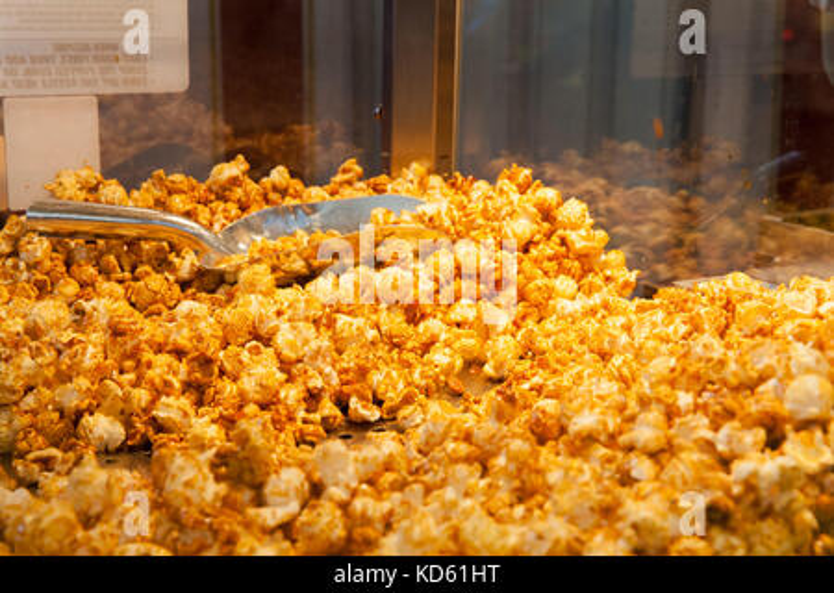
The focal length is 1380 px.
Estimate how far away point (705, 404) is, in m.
0.63
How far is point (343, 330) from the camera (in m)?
0.77
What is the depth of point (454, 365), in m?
0.77
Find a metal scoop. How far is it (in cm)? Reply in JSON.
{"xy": [201, 236], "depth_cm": 87.0}
